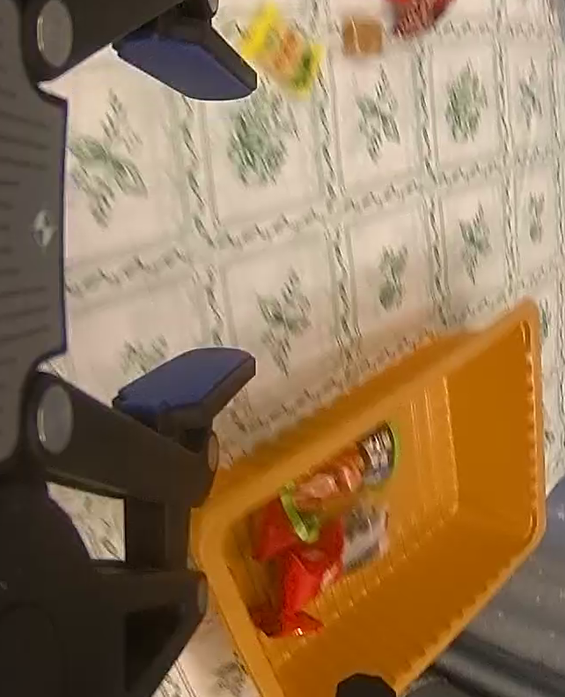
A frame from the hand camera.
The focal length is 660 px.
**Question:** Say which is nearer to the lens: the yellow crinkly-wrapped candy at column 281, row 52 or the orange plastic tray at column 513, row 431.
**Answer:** yellow crinkly-wrapped candy

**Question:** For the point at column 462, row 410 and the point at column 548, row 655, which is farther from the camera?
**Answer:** point at column 548, row 655

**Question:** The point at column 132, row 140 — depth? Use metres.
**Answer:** 0.270

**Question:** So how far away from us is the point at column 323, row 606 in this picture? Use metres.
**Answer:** 0.420

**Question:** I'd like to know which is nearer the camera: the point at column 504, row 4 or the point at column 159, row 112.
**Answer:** point at column 159, row 112

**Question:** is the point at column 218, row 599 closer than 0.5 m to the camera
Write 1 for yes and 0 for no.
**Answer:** 1

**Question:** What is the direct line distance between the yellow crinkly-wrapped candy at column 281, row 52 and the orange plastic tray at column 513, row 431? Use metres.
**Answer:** 0.300

